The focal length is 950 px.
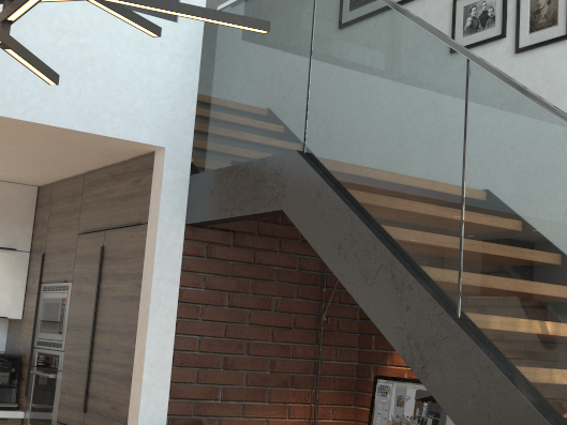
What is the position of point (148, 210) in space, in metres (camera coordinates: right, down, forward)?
(-0.73, -0.01, 5.15)

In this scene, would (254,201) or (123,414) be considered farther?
(123,414)

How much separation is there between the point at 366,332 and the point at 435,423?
3.12 feet

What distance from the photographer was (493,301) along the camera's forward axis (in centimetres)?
318

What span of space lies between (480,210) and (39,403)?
4845 millimetres

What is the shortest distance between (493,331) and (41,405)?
4790 millimetres

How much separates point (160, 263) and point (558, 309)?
8.39 ft

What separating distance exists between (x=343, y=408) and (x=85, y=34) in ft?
8.42

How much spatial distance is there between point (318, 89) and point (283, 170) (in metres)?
0.40

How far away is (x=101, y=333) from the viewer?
5458 mm

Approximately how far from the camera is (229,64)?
502 centimetres

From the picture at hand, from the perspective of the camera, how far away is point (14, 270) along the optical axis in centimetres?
669

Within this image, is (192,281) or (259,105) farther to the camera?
(192,281)

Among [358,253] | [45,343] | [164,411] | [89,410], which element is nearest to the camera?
[358,253]

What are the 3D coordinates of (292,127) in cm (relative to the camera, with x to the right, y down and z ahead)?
(4, -39, 440)

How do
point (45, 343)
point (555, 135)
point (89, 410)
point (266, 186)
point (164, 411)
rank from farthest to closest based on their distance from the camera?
1. point (45, 343)
2. point (89, 410)
3. point (164, 411)
4. point (266, 186)
5. point (555, 135)

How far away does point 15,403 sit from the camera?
21.3 feet

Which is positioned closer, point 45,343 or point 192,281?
point 192,281

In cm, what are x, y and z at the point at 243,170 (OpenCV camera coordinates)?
(-19, -21, 464)

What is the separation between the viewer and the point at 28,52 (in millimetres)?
2129

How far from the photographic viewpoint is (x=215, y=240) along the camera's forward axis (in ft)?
17.1

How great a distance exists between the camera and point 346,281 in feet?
12.5

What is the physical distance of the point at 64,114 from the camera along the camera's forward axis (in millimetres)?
4787
